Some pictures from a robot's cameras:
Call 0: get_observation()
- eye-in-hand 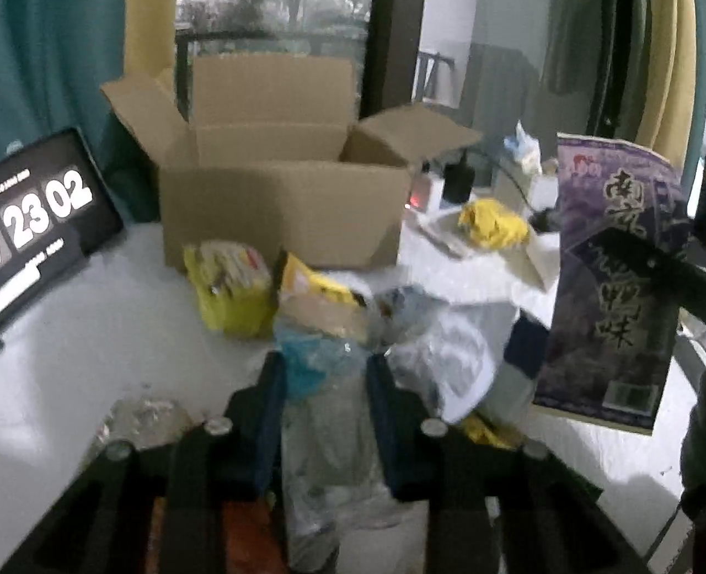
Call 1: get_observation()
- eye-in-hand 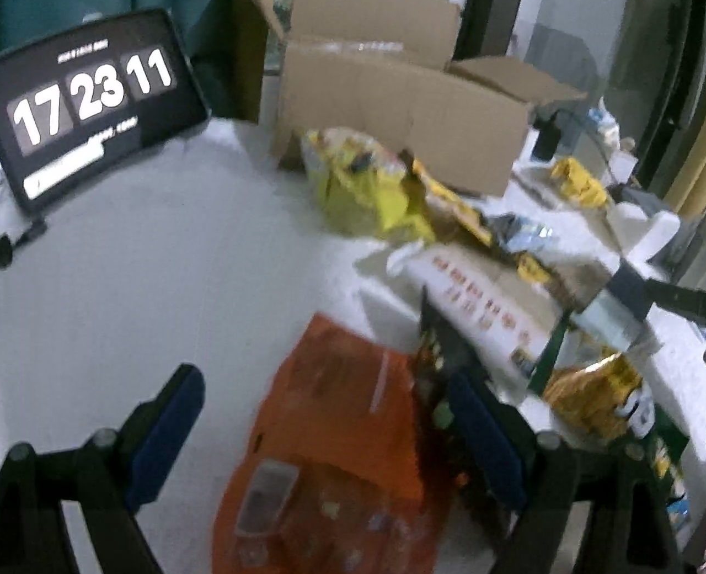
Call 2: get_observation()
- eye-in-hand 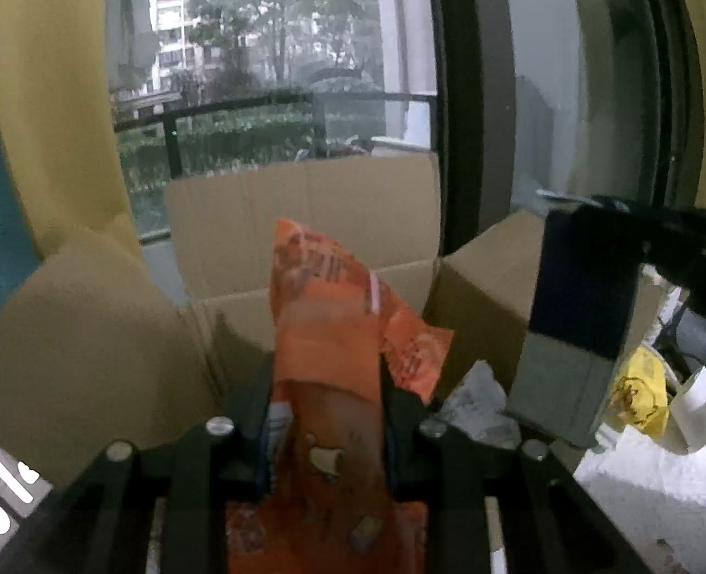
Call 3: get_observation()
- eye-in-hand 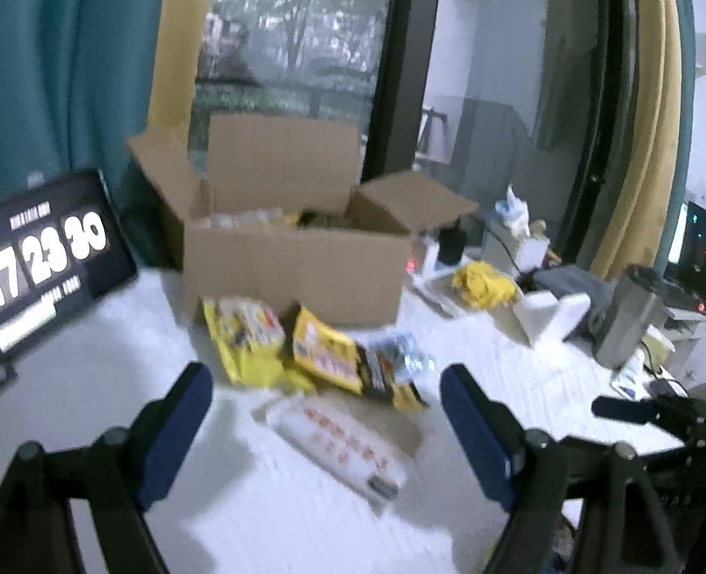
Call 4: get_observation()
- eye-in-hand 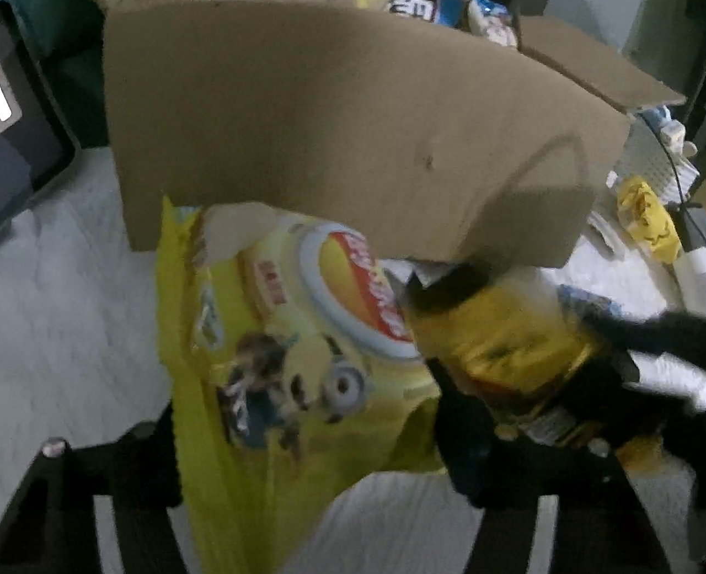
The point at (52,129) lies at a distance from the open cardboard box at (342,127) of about 8.6in.
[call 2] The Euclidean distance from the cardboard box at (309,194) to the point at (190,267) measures 4.9in.
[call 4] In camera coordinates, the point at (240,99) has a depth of 3.6in.
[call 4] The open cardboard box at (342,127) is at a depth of 4.2in.
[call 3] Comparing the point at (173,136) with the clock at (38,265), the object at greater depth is the point at (173,136).
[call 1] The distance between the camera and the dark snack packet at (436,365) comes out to 6.4in.
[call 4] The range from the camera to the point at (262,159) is 4.3in.
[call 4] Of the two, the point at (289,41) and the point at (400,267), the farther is the point at (400,267).
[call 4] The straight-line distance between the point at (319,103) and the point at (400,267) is 3.2in.
